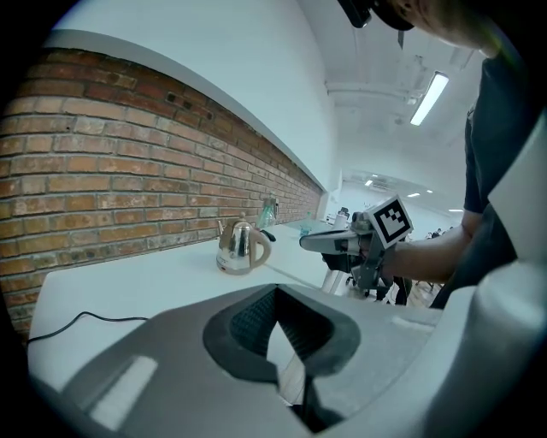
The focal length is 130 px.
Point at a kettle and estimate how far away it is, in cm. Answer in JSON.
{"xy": [236, 257], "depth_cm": 44.8}
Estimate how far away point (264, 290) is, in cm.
9.6
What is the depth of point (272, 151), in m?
0.995
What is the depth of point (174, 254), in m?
0.458
